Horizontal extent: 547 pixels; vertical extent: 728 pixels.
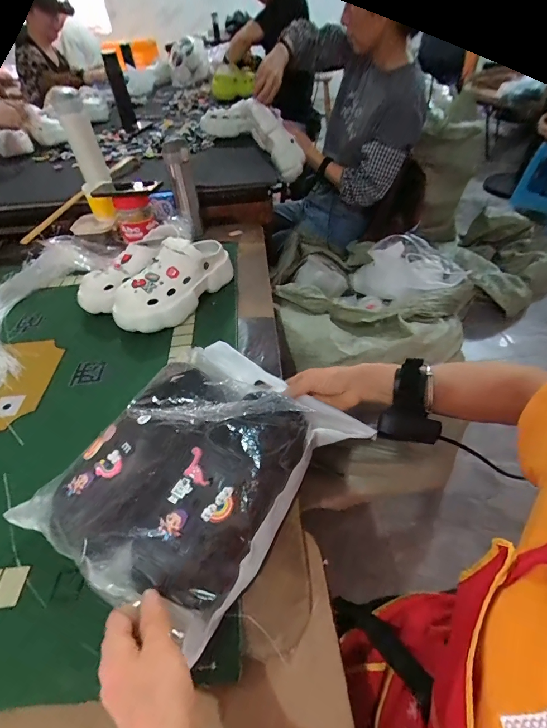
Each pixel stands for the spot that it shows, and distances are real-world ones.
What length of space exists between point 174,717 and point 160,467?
192 mm

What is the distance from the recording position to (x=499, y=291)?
77.52 inches

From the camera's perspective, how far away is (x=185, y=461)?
37.0 cm

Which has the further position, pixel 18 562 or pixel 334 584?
pixel 334 584

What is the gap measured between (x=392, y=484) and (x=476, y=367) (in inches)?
25.77

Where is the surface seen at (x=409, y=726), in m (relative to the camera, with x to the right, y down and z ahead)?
(0.126, 0.335, 0.326)

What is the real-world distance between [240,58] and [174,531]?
2419mm

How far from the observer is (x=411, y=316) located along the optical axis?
2.967ft

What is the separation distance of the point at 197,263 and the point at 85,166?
1.681 ft

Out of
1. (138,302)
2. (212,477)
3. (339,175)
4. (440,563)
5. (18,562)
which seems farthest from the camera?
(339,175)

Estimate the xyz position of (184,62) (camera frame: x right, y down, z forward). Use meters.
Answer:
(-0.547, -1.853, 2.169)

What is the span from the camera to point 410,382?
439 millimetres

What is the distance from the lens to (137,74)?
2.080 metres

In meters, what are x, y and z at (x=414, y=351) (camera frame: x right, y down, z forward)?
(0.310, -0.028, 0.777)

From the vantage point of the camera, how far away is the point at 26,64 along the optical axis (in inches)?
73.40

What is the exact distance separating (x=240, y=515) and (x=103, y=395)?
0.366m

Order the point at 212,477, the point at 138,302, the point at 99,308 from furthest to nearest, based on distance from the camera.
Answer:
the point at 99,308, the point at 138,302, the point at 212,477

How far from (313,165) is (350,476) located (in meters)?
1.057

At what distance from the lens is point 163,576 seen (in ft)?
1.039

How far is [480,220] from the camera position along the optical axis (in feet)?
7.479

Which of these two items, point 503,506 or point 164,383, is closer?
point 164,383

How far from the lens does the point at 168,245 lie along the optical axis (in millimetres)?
705

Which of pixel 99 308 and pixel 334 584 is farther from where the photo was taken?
pixel 334 584
